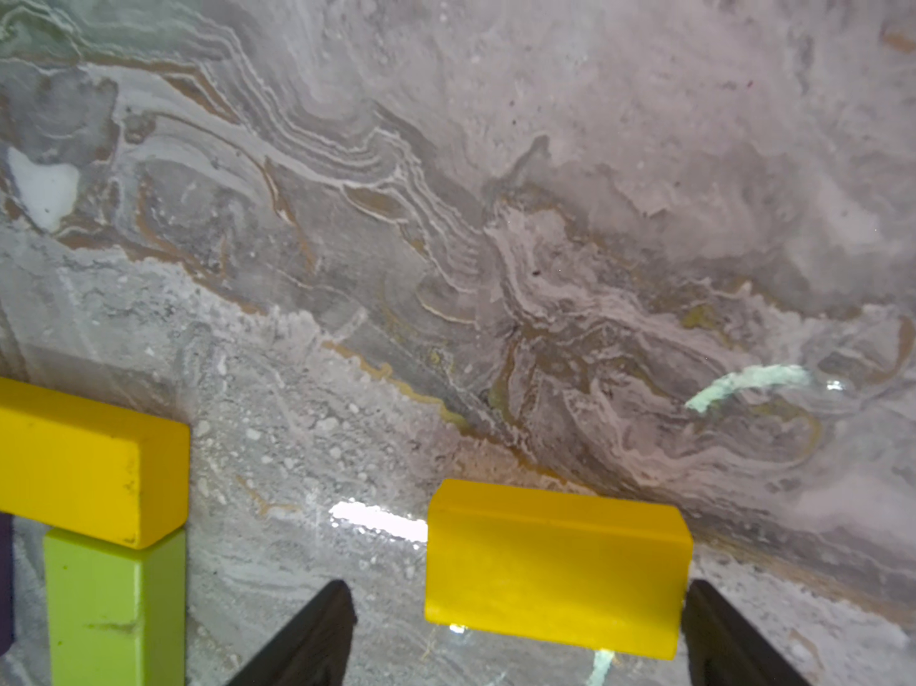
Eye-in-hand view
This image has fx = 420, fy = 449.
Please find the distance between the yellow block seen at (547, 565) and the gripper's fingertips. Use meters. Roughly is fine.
Approximately 0.01 m
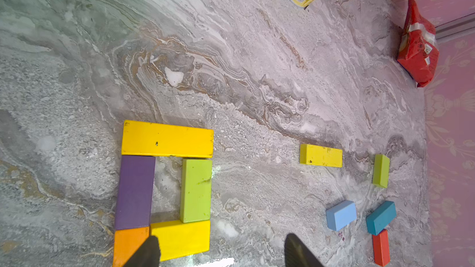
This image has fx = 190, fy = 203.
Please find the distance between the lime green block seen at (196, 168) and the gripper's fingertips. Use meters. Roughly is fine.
Approximately 0.11 m
